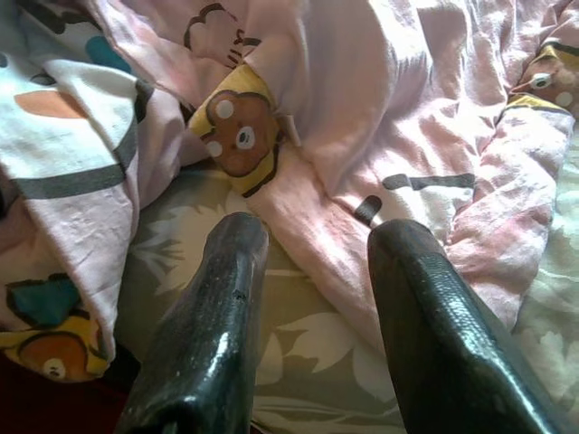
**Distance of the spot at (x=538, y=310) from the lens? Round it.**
From where the picture was taken, the spot at (x=538, y=310) is about 18 centimetres away.

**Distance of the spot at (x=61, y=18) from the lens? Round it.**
From where the picture was taken, the spot at (x=61, y=18) is about 20 centimetres away.

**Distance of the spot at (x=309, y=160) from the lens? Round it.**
From where the picture was taken, the spot at (x=309, y=160) is about 21 centimetres away.

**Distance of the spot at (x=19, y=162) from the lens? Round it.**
From where the picture was taken, the spot at (x=19, y=162) is about 15 centimetres away.

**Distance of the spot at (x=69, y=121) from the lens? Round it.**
From where the picture was taken, the spot at (x=69, y=121) is about 17 centimetres away.

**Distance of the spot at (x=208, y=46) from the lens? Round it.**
From where the picture was taken, the spot at (x=208, y=46) is about 24 centimetres away.

